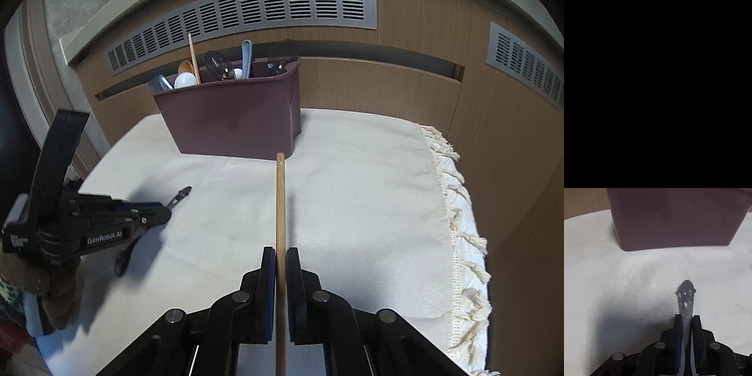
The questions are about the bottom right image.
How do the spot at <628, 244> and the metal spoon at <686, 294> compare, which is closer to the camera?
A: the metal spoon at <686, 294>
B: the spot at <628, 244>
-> A: the metal spoon at <686, 294>
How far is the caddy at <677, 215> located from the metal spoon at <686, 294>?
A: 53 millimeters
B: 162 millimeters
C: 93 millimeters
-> C: 93 millimeters
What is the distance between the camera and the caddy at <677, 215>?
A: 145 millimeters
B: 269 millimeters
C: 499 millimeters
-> A: 145 millimeters
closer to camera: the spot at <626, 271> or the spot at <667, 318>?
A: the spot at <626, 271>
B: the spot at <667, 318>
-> B: the spot at <667, 318>
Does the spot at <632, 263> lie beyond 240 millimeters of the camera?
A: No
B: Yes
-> A: No
